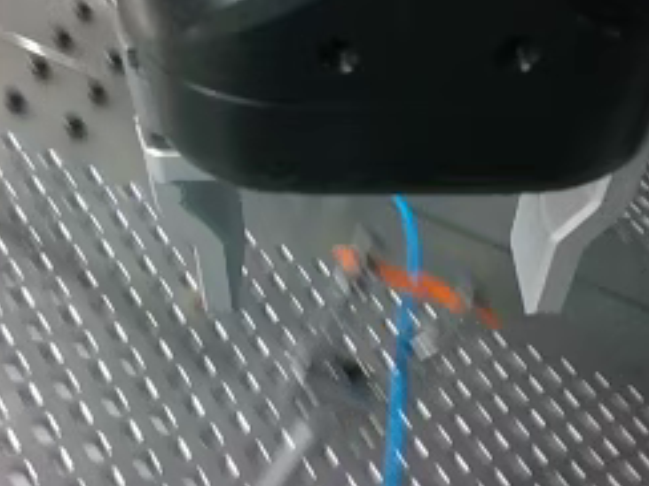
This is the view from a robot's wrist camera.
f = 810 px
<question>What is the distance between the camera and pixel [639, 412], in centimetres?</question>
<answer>About 42.6 cm.</answer>
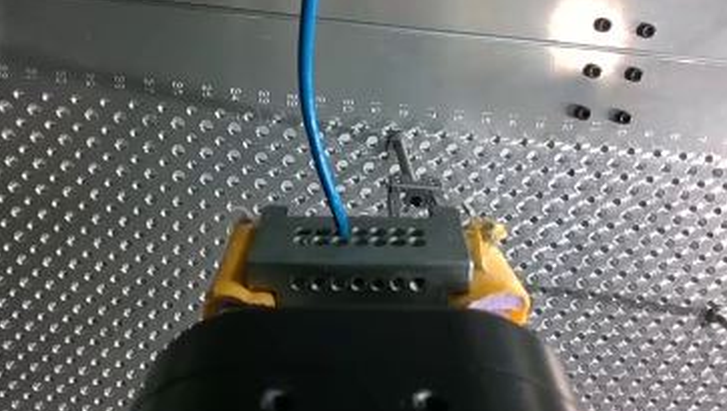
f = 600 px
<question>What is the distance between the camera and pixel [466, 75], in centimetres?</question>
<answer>About 42.5 cm.</answer>
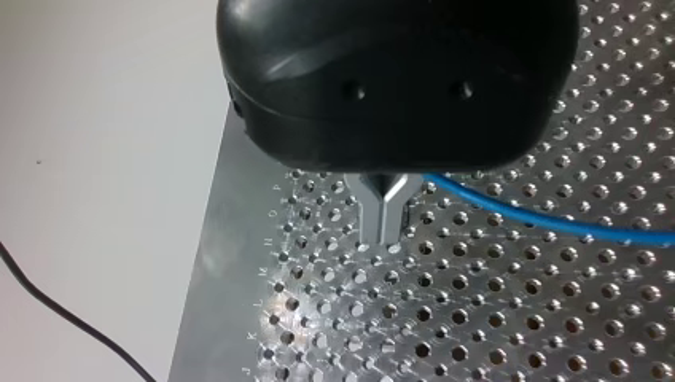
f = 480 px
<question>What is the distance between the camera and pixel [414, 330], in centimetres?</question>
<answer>About 28.0 cm.</answer>
